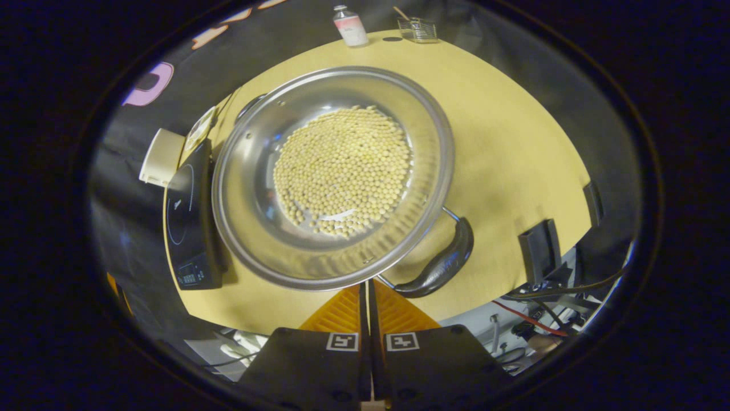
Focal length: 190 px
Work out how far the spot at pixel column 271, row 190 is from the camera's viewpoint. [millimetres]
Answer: around 234 millimetres
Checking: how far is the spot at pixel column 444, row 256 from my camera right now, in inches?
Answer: around 5.8 inches
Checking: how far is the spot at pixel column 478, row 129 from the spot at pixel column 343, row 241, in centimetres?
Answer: around 24.6 centimetres
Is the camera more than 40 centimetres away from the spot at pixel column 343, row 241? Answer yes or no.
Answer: no
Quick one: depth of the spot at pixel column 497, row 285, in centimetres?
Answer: around 16.0 centimetres
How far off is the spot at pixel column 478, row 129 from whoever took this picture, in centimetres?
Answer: around 19.3 centimetres
